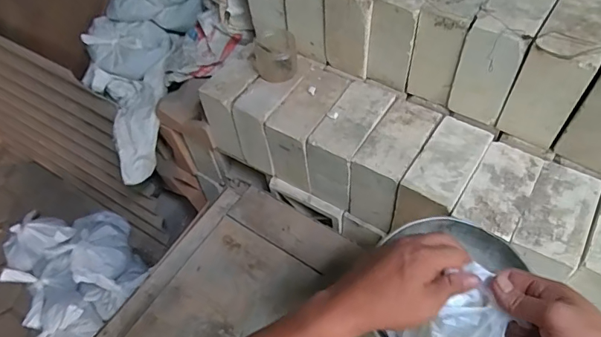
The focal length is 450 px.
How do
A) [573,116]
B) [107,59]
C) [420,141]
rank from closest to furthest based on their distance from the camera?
[573,116], [420,141], [107,59]

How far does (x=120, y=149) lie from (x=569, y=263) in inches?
41.03

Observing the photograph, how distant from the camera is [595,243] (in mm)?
723

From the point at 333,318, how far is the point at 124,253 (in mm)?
1252

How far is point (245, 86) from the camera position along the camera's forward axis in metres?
1.01

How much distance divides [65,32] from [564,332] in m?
1.64

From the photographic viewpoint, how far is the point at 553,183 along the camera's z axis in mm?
809

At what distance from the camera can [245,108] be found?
3.170 feet

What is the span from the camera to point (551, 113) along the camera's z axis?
0.79 m

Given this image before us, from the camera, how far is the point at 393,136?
2.948ft

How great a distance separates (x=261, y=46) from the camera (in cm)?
99.5

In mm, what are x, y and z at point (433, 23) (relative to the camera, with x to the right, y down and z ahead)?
(239, -262, 808)

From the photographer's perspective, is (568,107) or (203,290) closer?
(568,107)

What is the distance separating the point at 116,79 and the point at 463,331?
1.13 m

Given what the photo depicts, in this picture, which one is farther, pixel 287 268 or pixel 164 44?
pixel 164 44

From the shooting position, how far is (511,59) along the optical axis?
0.76 metres

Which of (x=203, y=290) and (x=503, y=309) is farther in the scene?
(x=203, y=290)

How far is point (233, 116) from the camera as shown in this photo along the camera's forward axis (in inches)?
39.36

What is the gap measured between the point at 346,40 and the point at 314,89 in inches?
4.91

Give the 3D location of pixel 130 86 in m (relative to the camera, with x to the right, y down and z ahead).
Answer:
(-0.483, -0.234, 1.277)

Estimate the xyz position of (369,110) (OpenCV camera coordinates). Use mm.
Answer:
(144, -121, 939)

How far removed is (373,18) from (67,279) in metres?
1.33

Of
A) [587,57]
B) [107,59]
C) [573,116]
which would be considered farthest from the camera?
[107,59]
